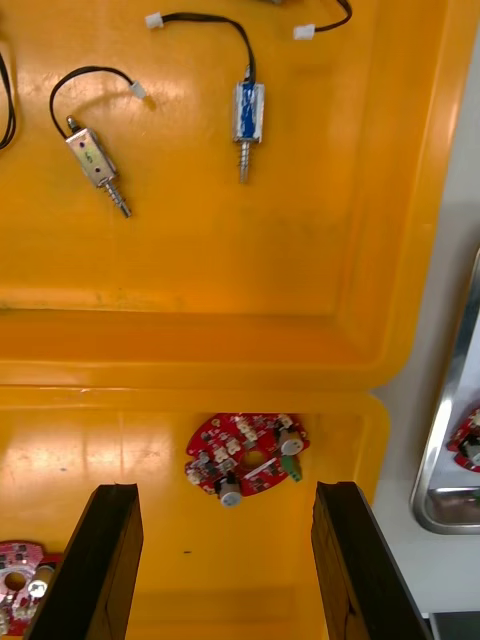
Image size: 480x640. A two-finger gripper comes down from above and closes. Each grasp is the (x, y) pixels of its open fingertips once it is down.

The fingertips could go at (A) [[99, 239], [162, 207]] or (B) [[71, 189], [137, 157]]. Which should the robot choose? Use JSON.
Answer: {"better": "B", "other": "slips"}

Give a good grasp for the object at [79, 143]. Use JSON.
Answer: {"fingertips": [[80, 191], [133, 160]]}

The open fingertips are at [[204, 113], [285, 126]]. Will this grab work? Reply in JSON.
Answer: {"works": true}

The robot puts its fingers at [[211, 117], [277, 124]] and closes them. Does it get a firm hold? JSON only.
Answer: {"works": true}

